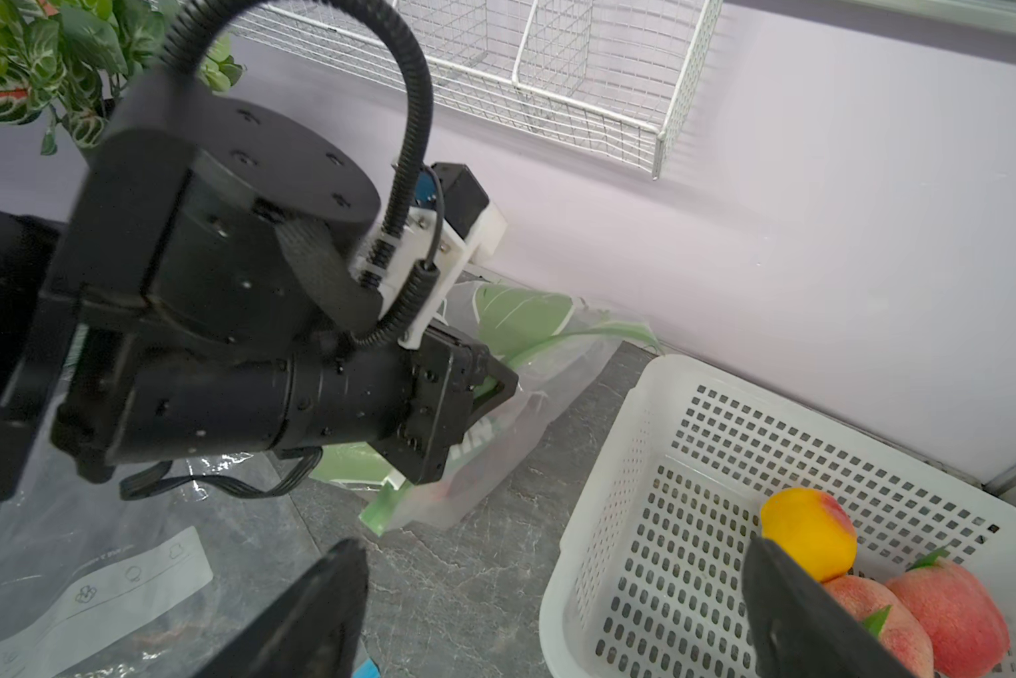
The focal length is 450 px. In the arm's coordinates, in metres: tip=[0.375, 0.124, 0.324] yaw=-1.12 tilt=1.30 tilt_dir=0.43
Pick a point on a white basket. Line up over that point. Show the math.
White basket: at (643, 623)
Where the gripper would land: below the picture
Error right in the picture ~ 0.103 m
Error up in the picture ~ 0.076 m
Picture right, in the arm's axes = (cos(yaw), sin(yaw)) = (cos(-1.12), sin(-1.12)) = (0.436, -0.900)
Picture up, in the arm's axes = (-sin(yaw), cos(yaw)) = (0.900, 0.436)
Move = error right * picture right + error up * picture up = 0.103 * (0.436, -0.900) + 0.076 * (0.900, 0.436) = (0.113, -0.060) m
Goal = tip + move = (0.375, 0.124) + (0.113, -0.060) = (0.488, 0.064) m
Distance to move = sqrt(0.113**2 + (-0.060)**2) = 0.128 m
Lined up before the move (within 0.02 m)? 0.128 >= 0.02, so no
